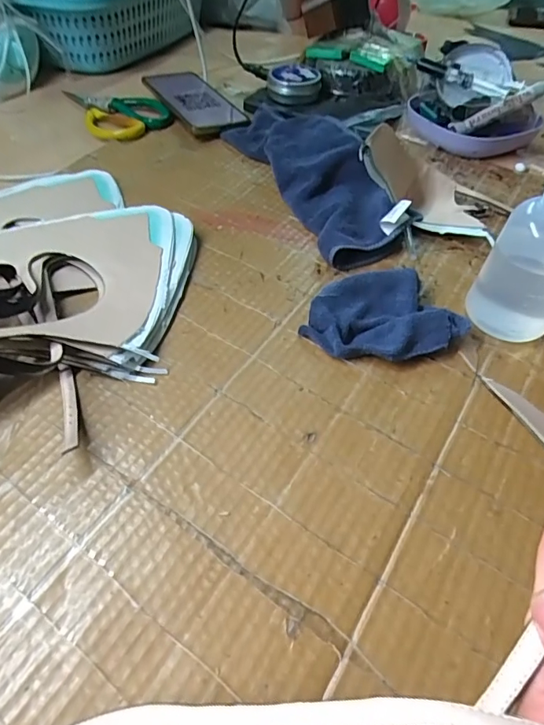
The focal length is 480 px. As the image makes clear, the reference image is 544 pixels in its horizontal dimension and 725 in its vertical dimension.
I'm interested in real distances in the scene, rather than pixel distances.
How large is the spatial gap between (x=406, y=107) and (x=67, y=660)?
2.114 feet

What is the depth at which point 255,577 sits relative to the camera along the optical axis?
25.7cm

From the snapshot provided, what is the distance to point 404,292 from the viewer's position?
14.84 inches

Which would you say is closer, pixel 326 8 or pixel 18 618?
pixel 18 618

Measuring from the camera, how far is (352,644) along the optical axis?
9.33 inches

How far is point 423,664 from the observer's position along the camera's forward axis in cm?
23.2

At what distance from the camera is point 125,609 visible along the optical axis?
24.5 centimetres

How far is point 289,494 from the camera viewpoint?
0.287 m

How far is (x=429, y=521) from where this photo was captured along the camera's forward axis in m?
0.277

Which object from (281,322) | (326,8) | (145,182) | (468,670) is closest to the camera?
(468,670)

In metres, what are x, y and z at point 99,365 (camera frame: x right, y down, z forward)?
(-0.122, 0.002, 0.336)

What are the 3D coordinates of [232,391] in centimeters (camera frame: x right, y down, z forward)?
(-2.8, 2.0, 33.4)

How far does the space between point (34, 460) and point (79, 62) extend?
63.7 cm

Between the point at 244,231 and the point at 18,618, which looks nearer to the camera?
the point at 18,618

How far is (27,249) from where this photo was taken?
0.394 metres

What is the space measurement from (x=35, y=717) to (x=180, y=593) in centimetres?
7.9

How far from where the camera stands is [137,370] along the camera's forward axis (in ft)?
1.115

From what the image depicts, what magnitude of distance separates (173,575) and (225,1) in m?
0.968

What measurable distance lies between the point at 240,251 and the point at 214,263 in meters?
0.029

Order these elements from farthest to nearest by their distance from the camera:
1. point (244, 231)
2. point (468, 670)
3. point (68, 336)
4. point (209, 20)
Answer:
point (209, 20) → point (244, 231) → point (68, 336) → point (468, 670)

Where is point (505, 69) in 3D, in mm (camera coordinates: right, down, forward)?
(261, -328, 532)

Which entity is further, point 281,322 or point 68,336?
point 281,322

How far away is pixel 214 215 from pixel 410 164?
197 millimetres
